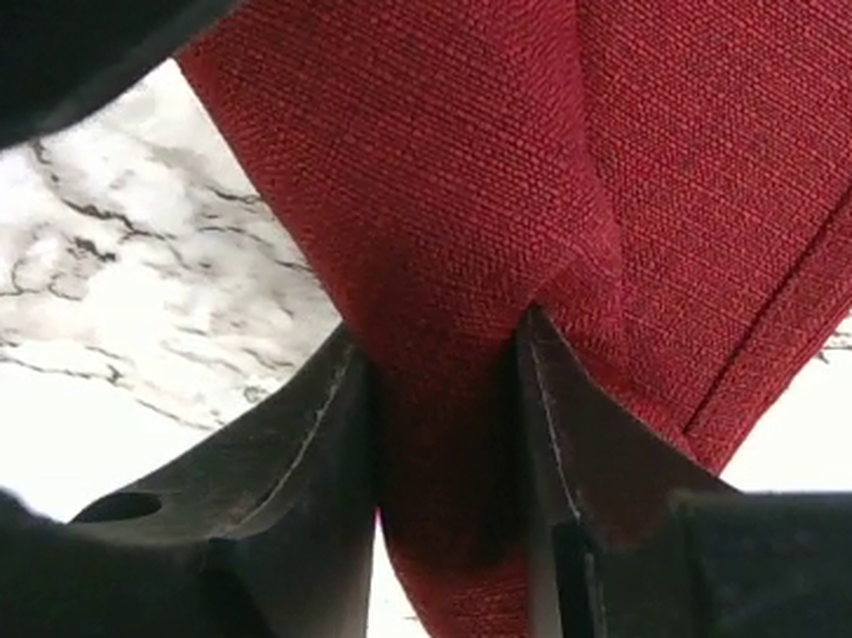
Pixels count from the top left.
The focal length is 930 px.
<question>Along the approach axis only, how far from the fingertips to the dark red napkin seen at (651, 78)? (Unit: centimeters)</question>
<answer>2.8</answer>
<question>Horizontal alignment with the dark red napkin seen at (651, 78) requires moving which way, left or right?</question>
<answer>right</answer>
